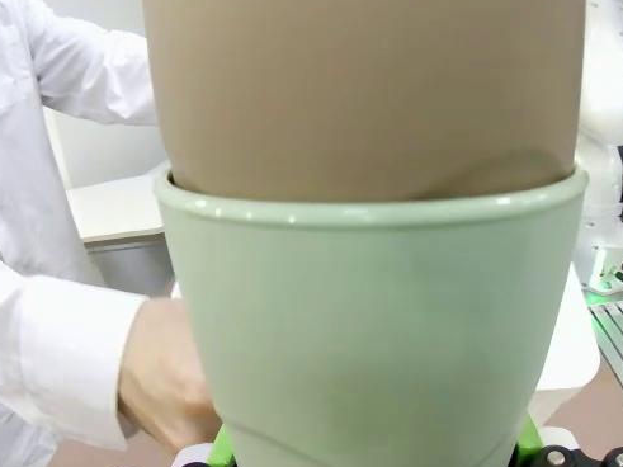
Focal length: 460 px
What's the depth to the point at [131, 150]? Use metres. Roughly 2.210 m.
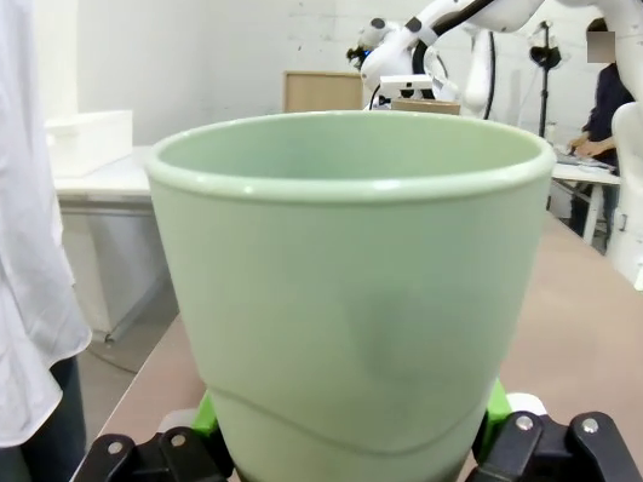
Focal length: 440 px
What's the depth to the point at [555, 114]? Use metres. Roughly 3.078 m.
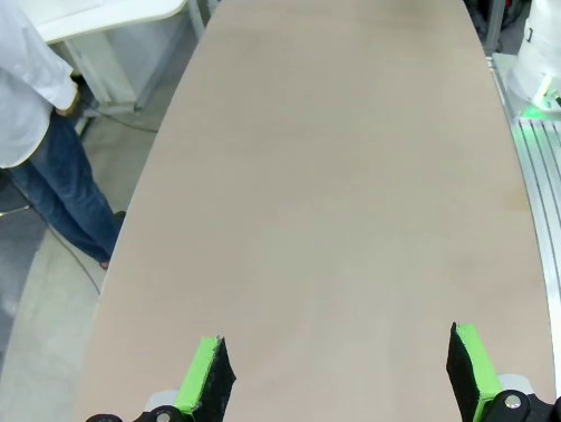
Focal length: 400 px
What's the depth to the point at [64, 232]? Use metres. Roughly 1.329 m.
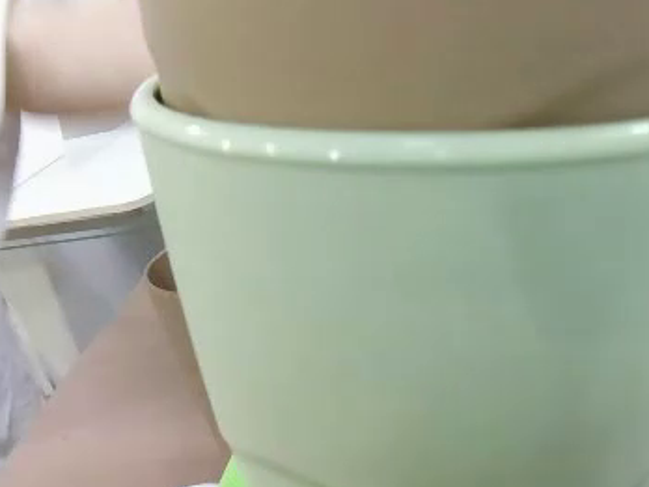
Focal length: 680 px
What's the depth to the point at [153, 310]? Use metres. Roughly 0.672 m.
